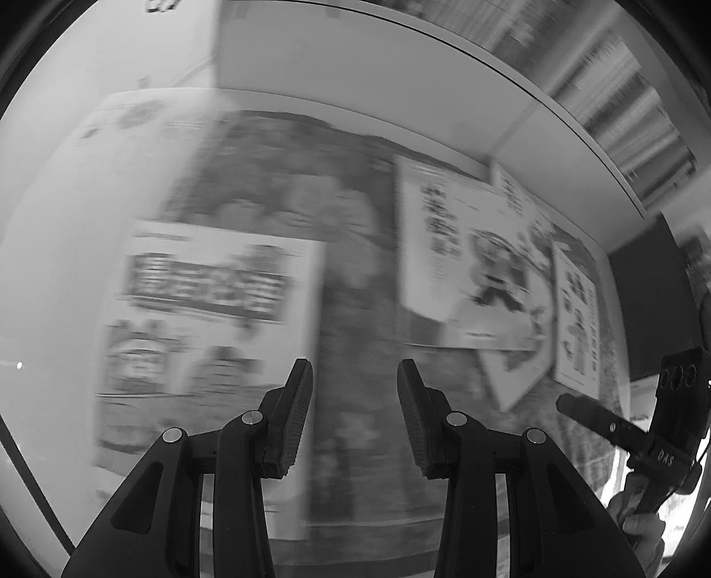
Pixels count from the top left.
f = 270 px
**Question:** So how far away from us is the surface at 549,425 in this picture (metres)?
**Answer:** 0.245 m

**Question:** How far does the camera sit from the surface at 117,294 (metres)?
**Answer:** 0.147 m

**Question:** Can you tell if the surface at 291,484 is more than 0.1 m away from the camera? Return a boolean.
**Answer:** true

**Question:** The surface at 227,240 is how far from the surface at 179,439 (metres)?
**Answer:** 0.156 m

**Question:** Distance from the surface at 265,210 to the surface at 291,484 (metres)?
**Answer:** 0.230 m

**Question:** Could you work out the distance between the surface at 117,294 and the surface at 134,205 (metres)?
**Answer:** 0.134 m

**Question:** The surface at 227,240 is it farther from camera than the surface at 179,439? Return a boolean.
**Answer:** true

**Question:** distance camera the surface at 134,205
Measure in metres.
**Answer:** 0.215 m

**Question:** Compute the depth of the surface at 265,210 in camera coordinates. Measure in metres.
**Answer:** 0.241 m

